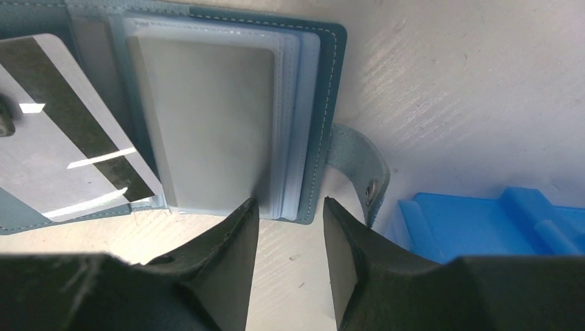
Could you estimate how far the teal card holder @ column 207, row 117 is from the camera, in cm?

12.2 cm.

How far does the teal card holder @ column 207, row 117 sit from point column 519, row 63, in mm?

127 mm.

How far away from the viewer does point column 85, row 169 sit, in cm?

13.1 cm.

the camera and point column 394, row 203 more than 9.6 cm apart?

Yep.

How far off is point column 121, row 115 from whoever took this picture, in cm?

12.3 cm.

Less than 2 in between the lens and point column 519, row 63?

Nope.

